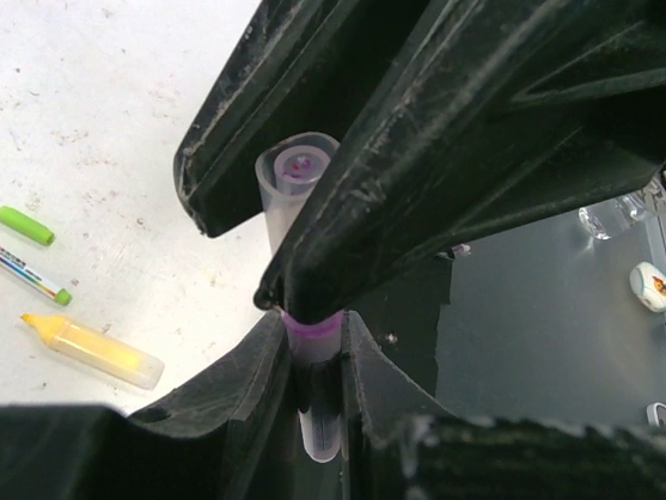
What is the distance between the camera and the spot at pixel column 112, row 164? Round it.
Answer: About 47 centimetres.
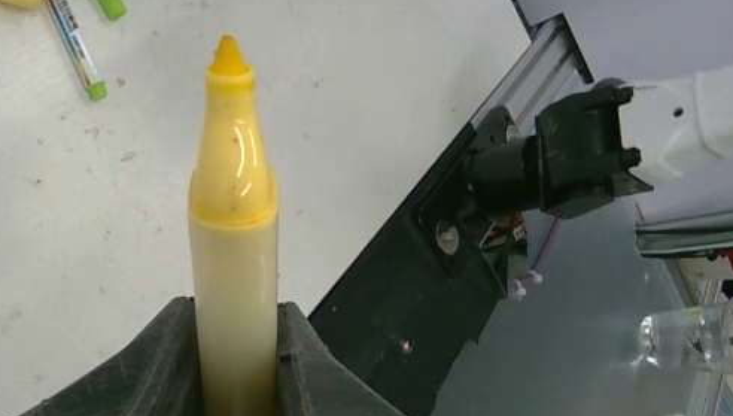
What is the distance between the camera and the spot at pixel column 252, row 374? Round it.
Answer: About 11 centimetres.
